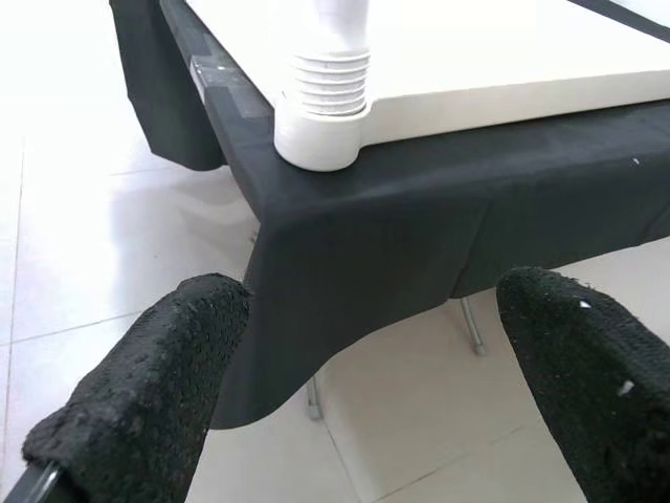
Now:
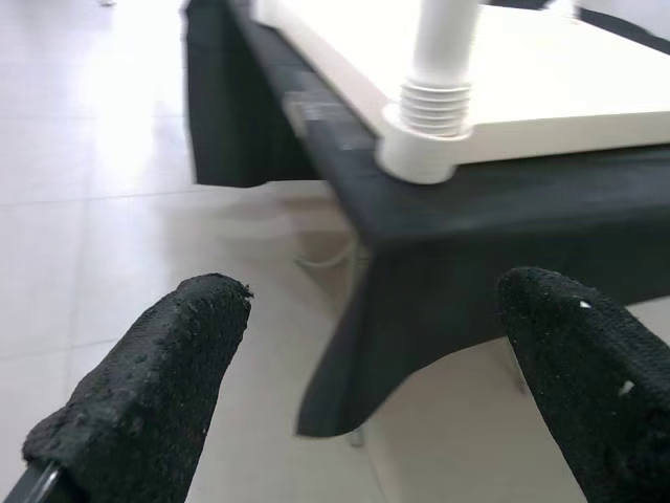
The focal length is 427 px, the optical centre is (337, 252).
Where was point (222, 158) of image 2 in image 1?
[165, 135]
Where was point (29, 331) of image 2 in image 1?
out of view
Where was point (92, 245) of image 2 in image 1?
[34, 232]
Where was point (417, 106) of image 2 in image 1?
[309, 79]
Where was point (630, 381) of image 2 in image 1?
on the gripper
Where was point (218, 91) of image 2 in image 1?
[152, 63]
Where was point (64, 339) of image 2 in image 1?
[7, 332]
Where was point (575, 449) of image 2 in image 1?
on the gripper
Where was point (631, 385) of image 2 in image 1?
on the gripper
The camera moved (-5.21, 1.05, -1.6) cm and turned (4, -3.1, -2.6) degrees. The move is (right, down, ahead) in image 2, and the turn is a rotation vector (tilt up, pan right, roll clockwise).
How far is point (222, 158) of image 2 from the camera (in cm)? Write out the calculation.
Same point in image 1: (165, 135)
Lens distortion: small
With the camera's turn undone = (165, 135) rotated by (-4, 3.1, 2.6) degrees = (198, 162)
Parallax in x = 198 - 222 = -24 px
Pixels from centre = 198 - 337 = -139 px
Depth = (focal length * move right - pixels from centre * move ahead) / parallax = (427 * (-5.21) - (-139) * (-1.6)) / (-24) = (-2224.67 - 222.4) / (-24) = -2447.07 / (-24) = 102.0 cm
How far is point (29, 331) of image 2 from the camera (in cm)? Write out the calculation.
Same point in image 1: out of view, so can't triangulate
Depth by eye ≈ 89.6 cm
